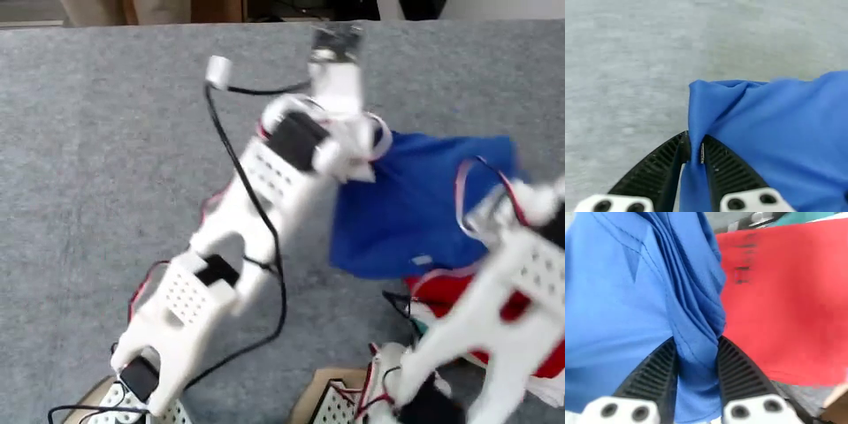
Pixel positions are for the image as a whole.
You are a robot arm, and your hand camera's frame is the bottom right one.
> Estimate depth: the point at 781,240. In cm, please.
19.6 cm.
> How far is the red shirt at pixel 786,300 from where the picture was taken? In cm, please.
19.6 cm.
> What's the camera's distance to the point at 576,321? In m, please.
0.174 m.
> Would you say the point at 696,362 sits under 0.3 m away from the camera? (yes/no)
Yes.
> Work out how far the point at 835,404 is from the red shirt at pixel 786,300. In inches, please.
6.7 in.
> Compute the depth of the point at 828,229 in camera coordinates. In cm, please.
18.7 cm.
